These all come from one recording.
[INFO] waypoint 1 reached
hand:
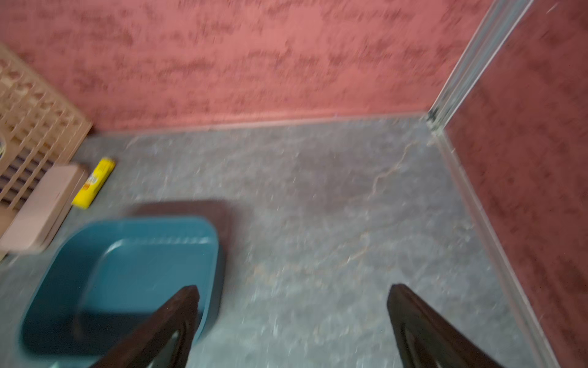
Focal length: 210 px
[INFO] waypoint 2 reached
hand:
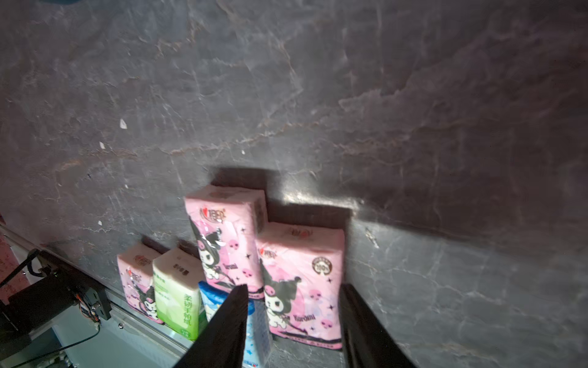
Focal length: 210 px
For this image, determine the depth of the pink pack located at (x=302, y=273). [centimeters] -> 12.0
